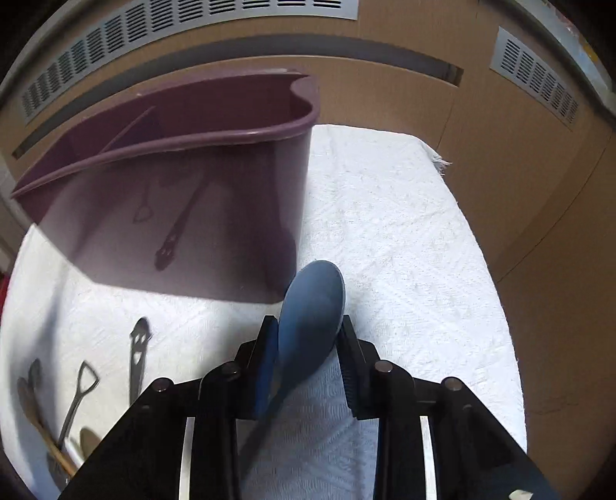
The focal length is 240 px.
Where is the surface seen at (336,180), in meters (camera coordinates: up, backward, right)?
(0.071, -0.199, 0.026)

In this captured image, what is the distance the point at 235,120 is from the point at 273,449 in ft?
0.567

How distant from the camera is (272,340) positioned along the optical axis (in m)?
0.104

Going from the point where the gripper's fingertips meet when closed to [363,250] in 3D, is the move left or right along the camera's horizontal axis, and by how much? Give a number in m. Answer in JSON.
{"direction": "right", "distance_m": 0.038}

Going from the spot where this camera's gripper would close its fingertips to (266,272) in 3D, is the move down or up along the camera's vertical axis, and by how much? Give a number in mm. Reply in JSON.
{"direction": "up", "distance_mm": 31}

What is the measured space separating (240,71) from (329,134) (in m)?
0.179

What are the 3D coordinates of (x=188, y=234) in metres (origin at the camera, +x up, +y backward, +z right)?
(0.010, -0.077, -0.042)

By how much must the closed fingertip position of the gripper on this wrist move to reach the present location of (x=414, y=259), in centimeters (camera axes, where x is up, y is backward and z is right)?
(3.8, -2.8, 7.6)

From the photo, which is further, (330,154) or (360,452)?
(330,154)

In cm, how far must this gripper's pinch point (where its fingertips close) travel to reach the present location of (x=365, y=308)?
3.6

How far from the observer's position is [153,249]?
85 millimetres

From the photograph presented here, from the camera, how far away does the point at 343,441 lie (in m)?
0.094

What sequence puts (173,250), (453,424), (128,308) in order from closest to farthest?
1. (453,424)
2. (173,250)
3. (128,308)

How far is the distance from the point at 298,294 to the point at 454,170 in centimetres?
36.9

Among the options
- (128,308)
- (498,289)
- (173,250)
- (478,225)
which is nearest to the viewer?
(173,250)

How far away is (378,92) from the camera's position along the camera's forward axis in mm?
229

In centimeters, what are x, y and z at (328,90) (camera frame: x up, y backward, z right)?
(20.6, -23.2, 2.7)

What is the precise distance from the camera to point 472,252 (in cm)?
16.4

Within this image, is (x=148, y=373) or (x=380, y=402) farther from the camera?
(x=148, y=373)

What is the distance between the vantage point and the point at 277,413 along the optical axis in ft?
0.336

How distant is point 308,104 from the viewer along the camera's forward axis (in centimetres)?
6.0

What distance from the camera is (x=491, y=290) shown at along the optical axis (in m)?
0.145

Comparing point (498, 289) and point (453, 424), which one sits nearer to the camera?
point (453, 424)

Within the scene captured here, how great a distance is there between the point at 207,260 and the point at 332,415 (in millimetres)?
97

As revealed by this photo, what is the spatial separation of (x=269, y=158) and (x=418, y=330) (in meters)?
0.127

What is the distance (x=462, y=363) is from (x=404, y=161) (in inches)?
8.14

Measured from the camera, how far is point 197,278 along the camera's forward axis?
0.106 m
